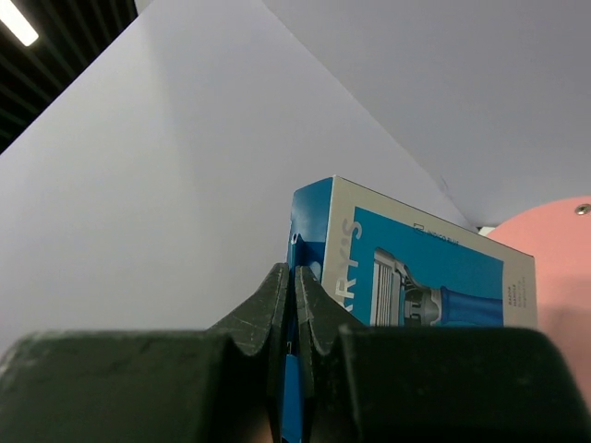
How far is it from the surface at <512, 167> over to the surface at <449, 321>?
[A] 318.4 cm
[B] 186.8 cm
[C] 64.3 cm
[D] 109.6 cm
C
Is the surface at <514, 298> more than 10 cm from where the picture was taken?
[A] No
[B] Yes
B
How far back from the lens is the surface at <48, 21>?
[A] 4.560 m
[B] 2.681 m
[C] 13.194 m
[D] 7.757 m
B
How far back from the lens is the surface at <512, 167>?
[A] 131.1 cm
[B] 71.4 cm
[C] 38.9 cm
B
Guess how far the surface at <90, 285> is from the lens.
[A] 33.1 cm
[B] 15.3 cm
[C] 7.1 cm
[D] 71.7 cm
D
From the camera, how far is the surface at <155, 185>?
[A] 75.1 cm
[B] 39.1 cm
A
